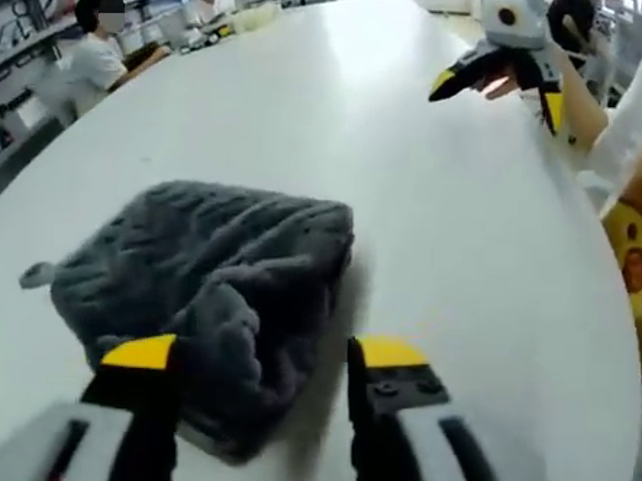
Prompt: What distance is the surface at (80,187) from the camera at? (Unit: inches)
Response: It's roughly 16.2 in from the lens.

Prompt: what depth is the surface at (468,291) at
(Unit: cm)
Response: 21.9 cm.

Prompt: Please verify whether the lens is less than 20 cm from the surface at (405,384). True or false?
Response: true

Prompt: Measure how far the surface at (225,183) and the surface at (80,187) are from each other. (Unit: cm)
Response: roughly 31.5 cm

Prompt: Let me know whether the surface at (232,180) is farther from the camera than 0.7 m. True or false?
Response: false

